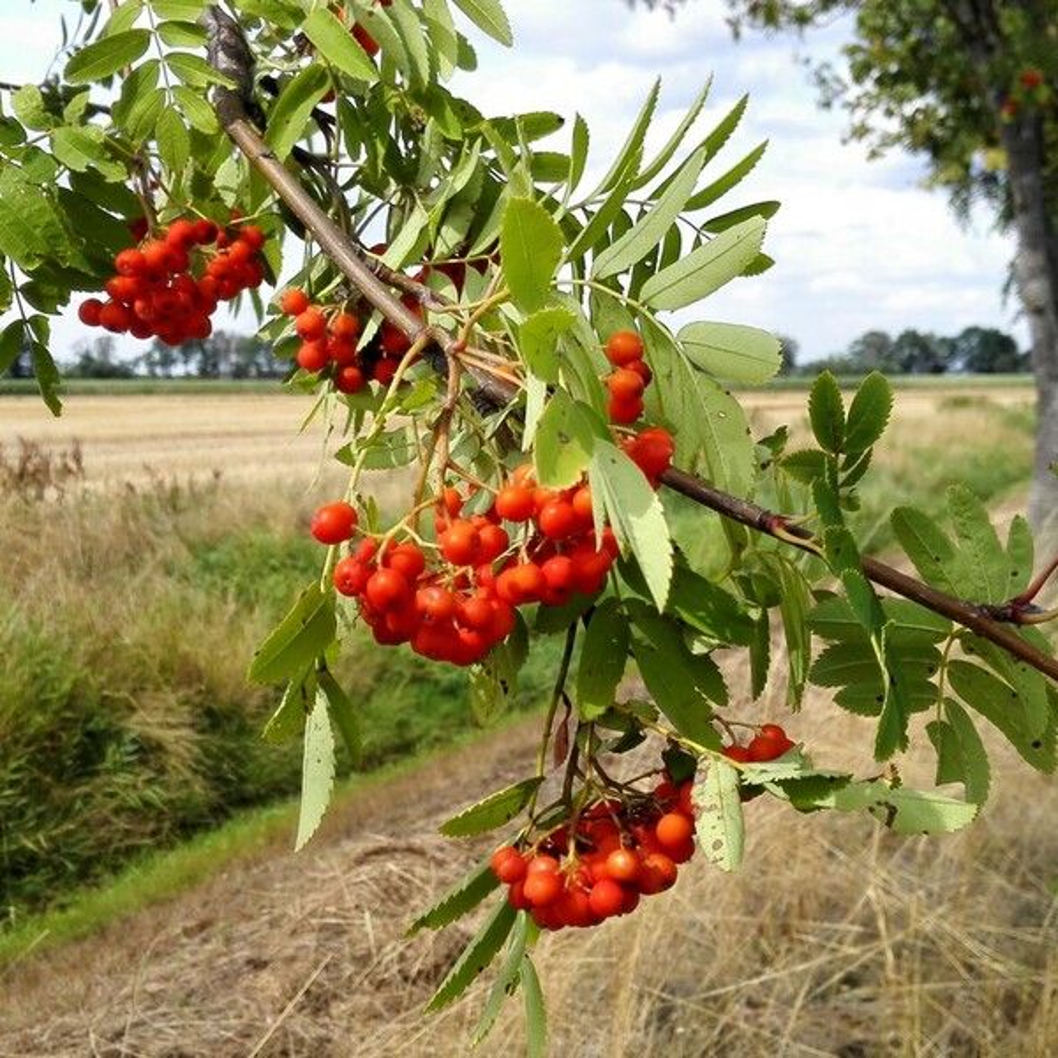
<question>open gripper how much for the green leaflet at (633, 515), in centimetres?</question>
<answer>Close to 1.3 centimetres.</answer>
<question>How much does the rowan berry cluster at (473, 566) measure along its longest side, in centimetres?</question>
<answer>About 7.5 centimetres, I think.</answer>
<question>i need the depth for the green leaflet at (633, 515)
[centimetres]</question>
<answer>About 48.6 centimetres from the camera.</answer>
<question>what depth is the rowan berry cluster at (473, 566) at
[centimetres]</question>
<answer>About 54.3 centimetres.</answer>
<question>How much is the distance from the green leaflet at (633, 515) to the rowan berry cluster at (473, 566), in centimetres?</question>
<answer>It's about 7.1 centimetres.</answer>
